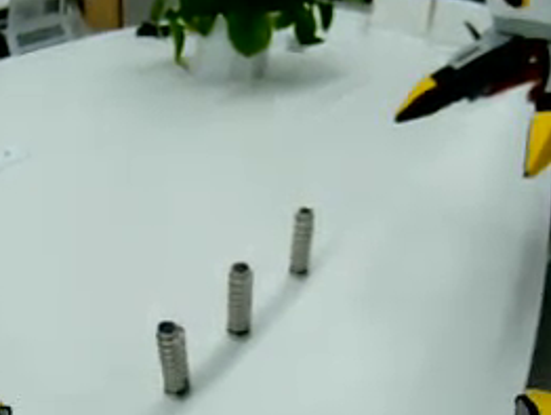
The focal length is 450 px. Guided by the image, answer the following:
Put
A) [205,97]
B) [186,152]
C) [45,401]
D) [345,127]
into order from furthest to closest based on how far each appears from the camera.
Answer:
1. [205,97]
2. [345,127]
3. [186,152]
4. [45,401]

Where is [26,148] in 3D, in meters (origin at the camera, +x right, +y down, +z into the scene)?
(-0.324, -0.076, 0.513)

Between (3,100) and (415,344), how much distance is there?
756 millimetres

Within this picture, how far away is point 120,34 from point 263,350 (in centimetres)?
113.3

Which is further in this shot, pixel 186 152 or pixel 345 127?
pixel 345 127

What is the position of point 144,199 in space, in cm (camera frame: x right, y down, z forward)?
(-13.1, -0.8, 43.3)

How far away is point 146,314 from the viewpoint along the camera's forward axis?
304 mm

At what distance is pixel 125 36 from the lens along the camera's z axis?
1.117 meters

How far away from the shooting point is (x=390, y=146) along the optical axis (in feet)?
1.916

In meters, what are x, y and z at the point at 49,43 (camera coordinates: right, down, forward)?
(-1.531, -1.119, 2.609)

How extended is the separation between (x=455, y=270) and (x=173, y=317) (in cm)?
24.1

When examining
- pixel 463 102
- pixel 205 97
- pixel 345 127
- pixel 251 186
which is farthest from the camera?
pixel 463 102

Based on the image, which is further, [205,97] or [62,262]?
[205,97]

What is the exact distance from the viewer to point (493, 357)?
0.286 metres

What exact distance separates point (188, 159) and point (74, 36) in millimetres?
2865

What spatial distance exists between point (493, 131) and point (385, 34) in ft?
2.711

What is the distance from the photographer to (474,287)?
0.350 m

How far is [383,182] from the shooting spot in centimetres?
49.6

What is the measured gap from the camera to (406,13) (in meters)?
1.426

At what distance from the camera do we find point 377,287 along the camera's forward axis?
0.346 m

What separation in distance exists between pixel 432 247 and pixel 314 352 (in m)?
0.173

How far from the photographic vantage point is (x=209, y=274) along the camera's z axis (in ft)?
1.135

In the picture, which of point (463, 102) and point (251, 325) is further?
point (463, 102)
